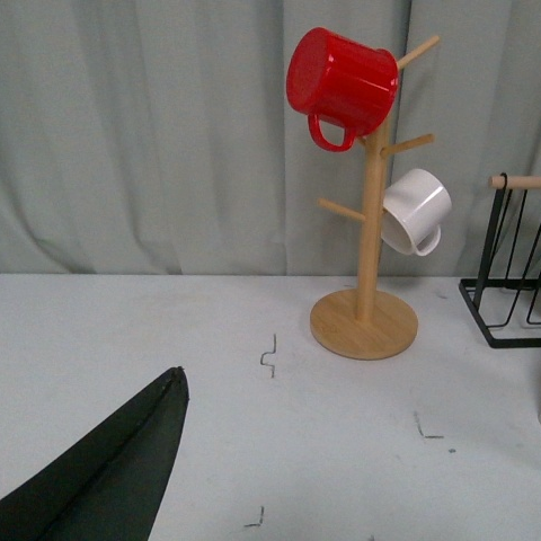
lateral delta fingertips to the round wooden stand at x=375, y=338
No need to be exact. 0.05 meters to the right
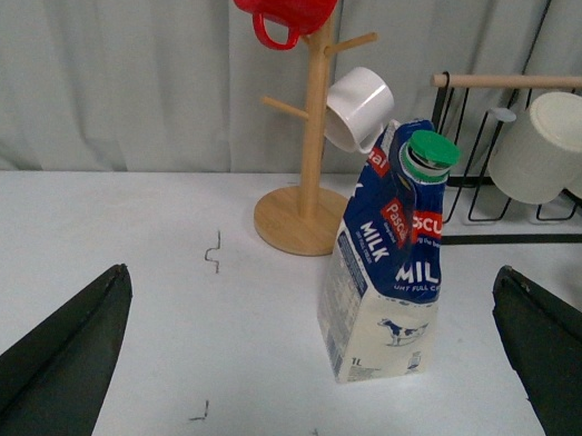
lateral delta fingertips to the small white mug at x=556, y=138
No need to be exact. 0.27 meters to the right
